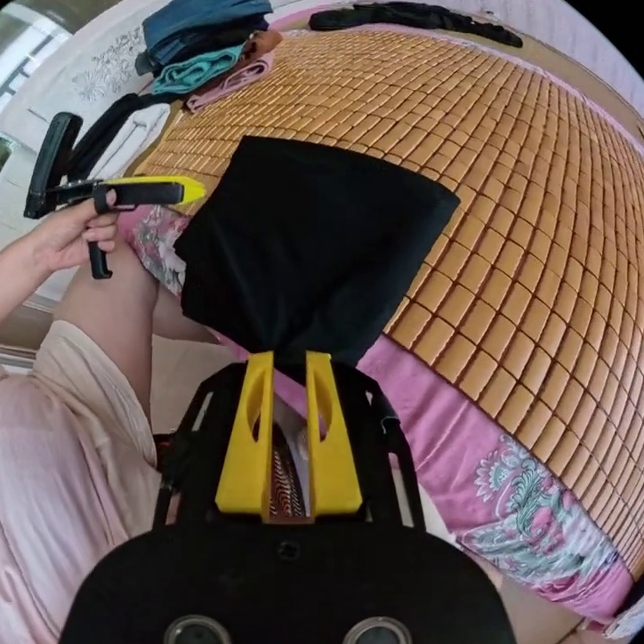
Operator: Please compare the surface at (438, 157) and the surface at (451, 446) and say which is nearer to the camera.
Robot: The surface at (451, 446).
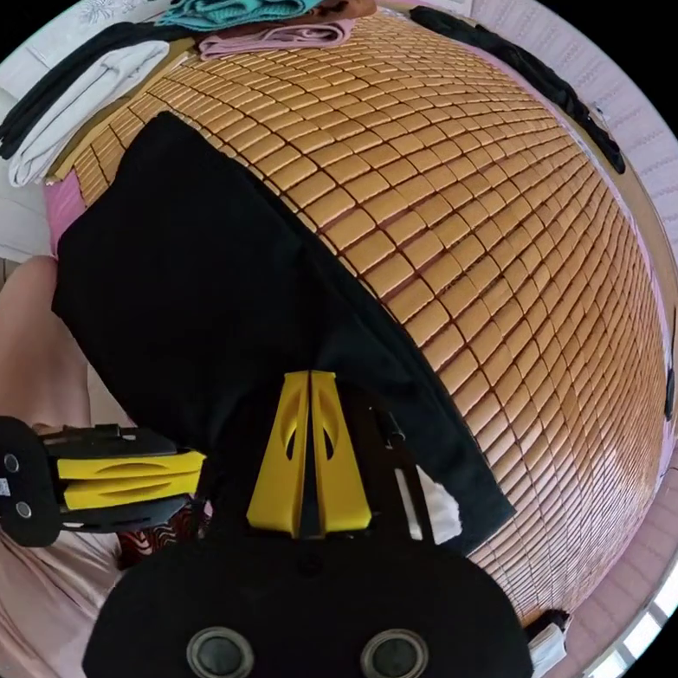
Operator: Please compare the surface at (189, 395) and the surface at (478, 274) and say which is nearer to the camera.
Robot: The surface at (189, 395).
